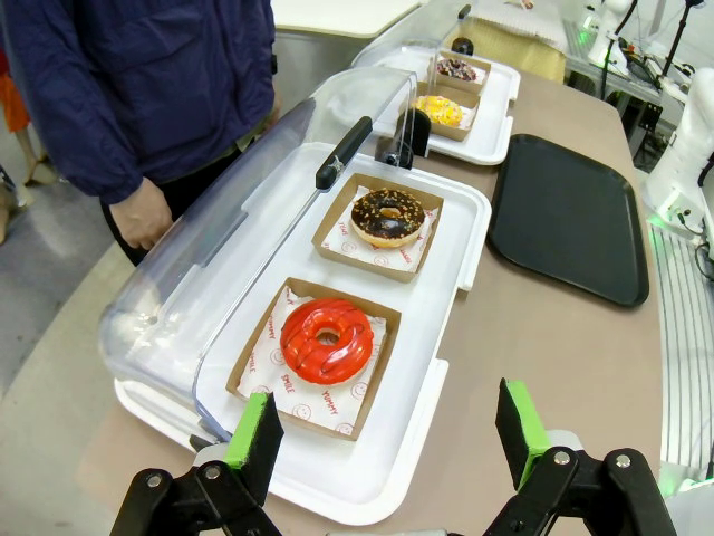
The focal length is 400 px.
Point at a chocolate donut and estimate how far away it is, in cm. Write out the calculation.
Position in the image: (387, 217)
Edge pixels: (351, 218), (424, 218)
Size in the image = 424 - 351 = 73 px
Real size ≈ 9.2 cm
Distance from the camera = focal length * real size / size in the image = 400 * 9.2 / 73 = 50.4 cm
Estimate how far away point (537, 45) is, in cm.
149.0
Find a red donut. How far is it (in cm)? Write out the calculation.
Position in the image: (324, 363)
Edge pixels: (295, 309), (357, 371)
Size in the image = sqrt((357 - 295)^2 + (371 - 309)^2) = 88 px
Real size ≈ 8.8 cm
Distance from the camera = focal length * real size / size in the image = 400 * 8.8 / 88 = 40.0 cm
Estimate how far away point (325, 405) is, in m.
0.38
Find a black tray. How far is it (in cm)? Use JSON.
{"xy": [563, 222], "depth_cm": 56.4}
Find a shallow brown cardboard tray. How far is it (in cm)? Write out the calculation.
Position in the image: (430, 201)
Edge pixels: (328, 210), (430, 242)
Size in the image = sqrt((430 - 328)^2 + (242 - 210)^2) = 107 px
Real size ≈ 13.7 cm
Distance from the camera = focal length * real size / size in the image = 400 * 13.7 / 107 = 51.2 cm
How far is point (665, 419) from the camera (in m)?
0.51
